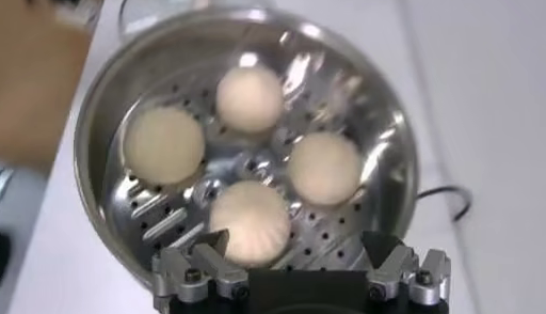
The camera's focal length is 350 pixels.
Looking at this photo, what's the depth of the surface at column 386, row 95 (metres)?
0.347 metres

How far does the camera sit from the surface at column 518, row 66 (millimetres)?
452 millimetres

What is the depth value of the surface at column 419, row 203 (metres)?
0.547 metres

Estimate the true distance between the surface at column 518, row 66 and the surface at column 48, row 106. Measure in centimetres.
149.4 centimetres

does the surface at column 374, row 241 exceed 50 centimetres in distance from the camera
no

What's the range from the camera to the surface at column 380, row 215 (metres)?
0.325 metres

